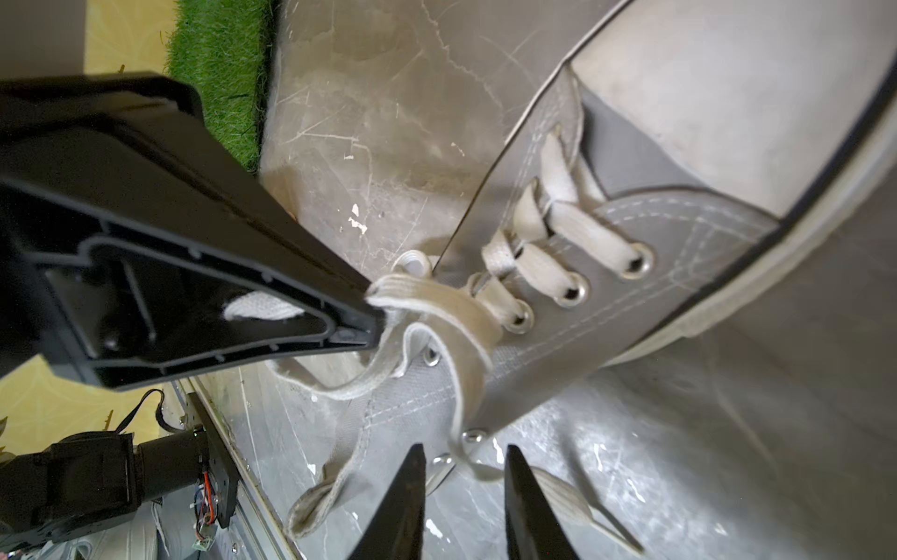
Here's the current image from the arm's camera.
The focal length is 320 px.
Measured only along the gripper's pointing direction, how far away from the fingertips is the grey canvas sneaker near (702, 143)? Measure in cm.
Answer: 1.5 cm.
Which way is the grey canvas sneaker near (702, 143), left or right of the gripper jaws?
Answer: Right.
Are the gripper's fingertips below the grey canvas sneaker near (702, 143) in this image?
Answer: Yes.
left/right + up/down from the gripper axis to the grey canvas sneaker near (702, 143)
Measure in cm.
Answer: 5.5 cm to the right; 8.2 cm up.
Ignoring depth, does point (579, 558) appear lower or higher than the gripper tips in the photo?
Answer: Lower.
